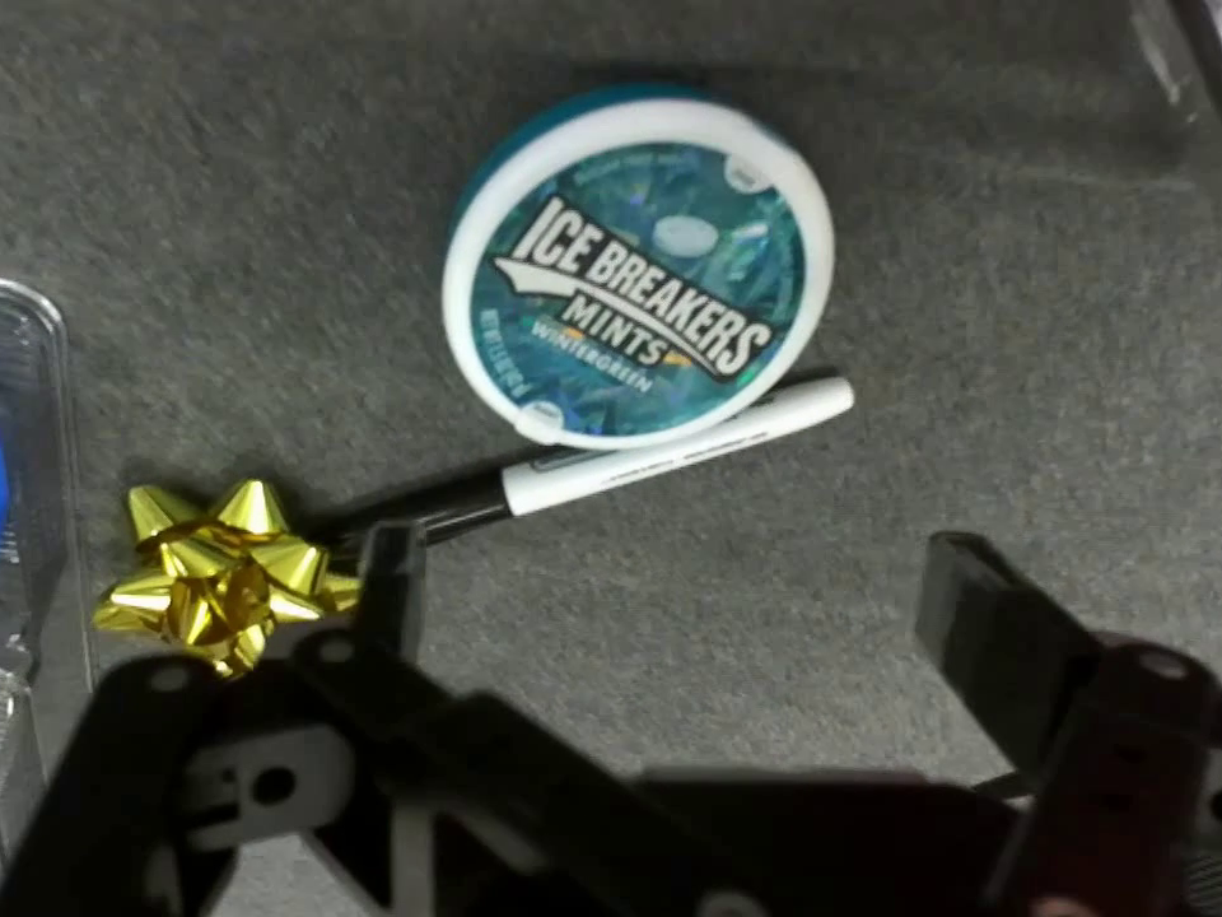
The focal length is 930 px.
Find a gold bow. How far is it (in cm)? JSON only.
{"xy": [238, 577], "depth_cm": 23.0}
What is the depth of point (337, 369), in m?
0.22
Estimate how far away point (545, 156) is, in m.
0.17
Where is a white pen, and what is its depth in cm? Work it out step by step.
Position in the image: (499, 494)
Endpoints: (334, 544), (852, 389)
Size in pixels = √((852 - 334)² + (544 - 389)²) = 541 px
Real size ≈ 13.6 cm
Distance = focal length × real size / size in pixels = 930 × 13.6 / 541 = 23.4 cm
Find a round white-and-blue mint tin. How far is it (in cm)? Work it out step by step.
Position in the image: (640, 256)
Endpoints: (444, 267), (833, 267)
Size in pixels = 833 - 444 = 389 px
Real size ≈ 7.6 cm
Distance = focal length × real size / size in pixels = 930 × 7.6 / 389 = 18.2 cm
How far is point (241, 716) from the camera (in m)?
0.11
